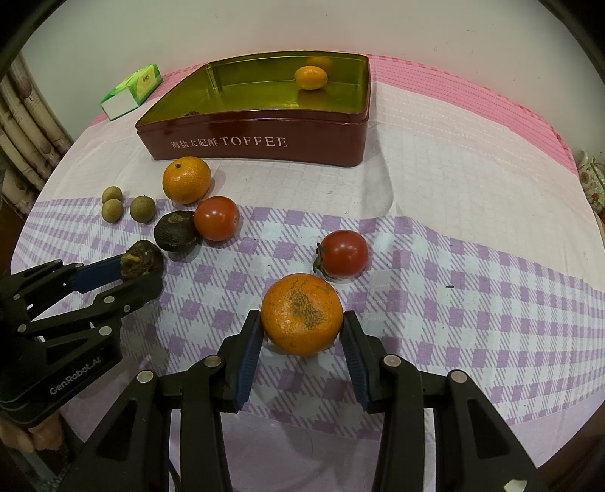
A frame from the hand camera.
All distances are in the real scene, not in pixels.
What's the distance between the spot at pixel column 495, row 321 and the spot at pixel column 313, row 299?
13.6 centimeters
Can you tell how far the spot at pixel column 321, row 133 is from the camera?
15.4 centimeters
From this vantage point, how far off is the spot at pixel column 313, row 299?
10.7 centimeters
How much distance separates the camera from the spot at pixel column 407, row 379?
6.5 centimeters
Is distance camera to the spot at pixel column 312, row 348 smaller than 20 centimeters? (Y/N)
Y
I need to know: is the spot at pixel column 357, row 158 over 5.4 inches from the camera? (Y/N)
Y
